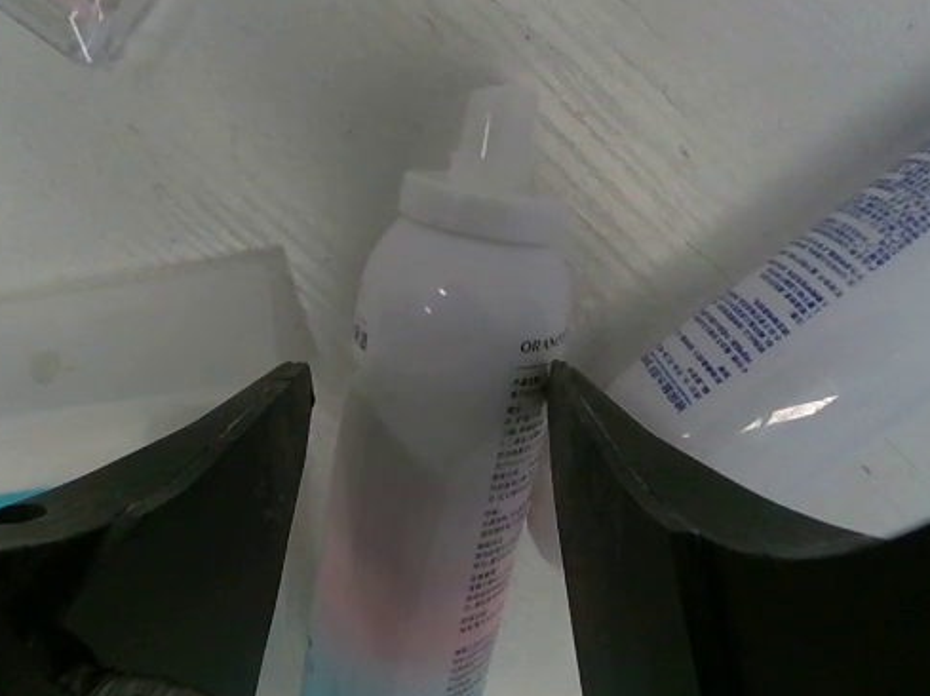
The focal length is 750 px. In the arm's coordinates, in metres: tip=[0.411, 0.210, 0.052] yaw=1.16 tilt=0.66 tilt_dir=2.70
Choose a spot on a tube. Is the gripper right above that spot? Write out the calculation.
Tube: pixel (455, 305)
Spot straight below the gripper: (427, 379)
Gap right in the picture ≈ 0.005 m
Gap up in the picture ≈ 0.018 m
Picture right, in the arm's axes = (cos(yaw), sin(yaw)) = (cos(1.16), sin(1.16)) = (0.399, 0.917)
Picture up, in the arm's axes = (-sin(yaw), cos(yaw)) = (-0.917, 0.399)
Move = gap right · picture right + gap up · picture up = 0.005 · (0.399, 0.917) + 0.018 · (-0.917, 0.399) = (-0.015, 0.012) m
New position = tip + move = (0.411, 0.210) + (-0.015, 0.012) = (0.396, 0.222) m
Length of the move = √((-0.015)² + 0.012²) = 0.019 m
Lined up (within 0.02 m)? 0.019 < 0.02, so yes
